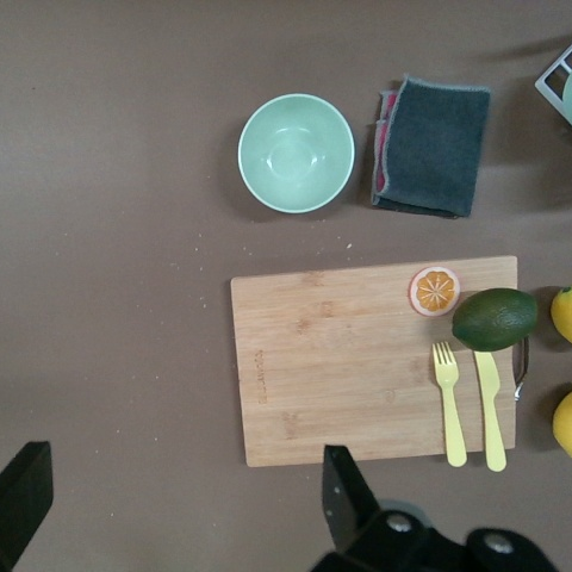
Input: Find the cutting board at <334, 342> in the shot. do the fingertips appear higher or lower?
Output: lower
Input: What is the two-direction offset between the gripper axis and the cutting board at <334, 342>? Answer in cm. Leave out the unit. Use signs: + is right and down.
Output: (14.6, 4.9)
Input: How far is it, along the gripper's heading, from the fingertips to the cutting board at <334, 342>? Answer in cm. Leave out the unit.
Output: 37.6
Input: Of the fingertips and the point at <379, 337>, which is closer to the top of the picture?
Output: the point at <379, 337>
